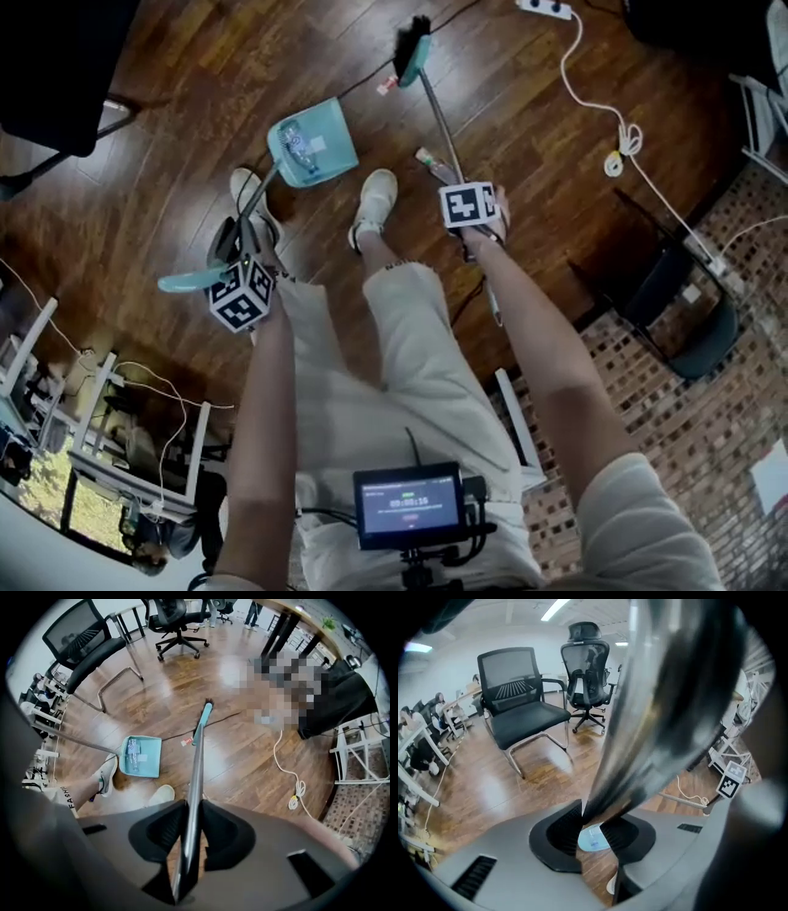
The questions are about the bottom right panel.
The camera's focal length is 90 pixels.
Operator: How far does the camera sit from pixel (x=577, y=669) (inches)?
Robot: Roughly 31.5 in from the viewpoint.
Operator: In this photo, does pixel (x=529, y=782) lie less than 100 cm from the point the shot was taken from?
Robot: yes
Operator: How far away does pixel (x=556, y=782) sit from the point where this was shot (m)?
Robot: 0.690 m or so.
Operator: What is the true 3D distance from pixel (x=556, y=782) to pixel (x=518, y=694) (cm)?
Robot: 81.4 cm or so.
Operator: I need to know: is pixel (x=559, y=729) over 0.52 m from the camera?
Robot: yes
